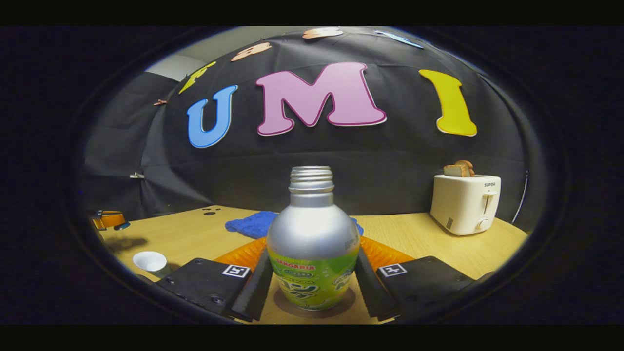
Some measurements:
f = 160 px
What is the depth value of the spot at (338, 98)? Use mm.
Depth: 360 millimetres.
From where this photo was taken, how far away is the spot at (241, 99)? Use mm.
Estimated at 437 millimetres.
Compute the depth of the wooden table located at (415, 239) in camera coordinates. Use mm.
That's 259 millimetres.
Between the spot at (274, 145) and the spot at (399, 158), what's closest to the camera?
It's the spot at (399, 158).
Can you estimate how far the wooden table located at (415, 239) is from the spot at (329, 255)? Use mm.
294 millimetres or so.
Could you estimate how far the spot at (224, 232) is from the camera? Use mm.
364 millimetres from the camera.
